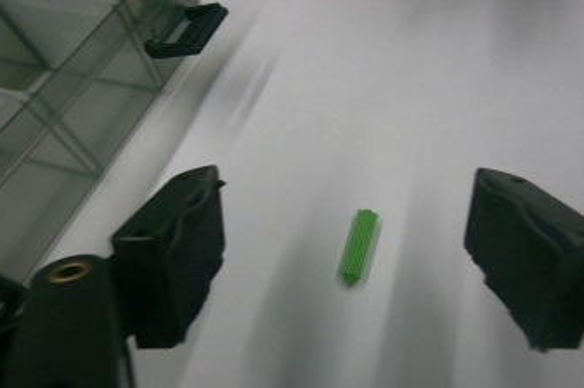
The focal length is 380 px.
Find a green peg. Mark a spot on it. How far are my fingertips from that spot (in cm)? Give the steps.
Where the fingertips would meet: pixel (336, 191), depth: about 10.8 cm
Green peg: pixel (357, 248), depth: about 12.3 cm
Ahead = object depth - fingertip depth = 12.3 - 10.8 = 1.5 cm
Right of the fingertips: about 0.8 cm
Down from the fingertips: about 1.8 cm
Total distance = sqrt(ahead^2 + right^2 + down^2) = sqrt(1.5^2 + 0.8^2 + 1.8^2) = 2.5 cm
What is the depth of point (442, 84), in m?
0.162
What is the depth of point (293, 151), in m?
0.148
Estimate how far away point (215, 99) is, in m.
0.165
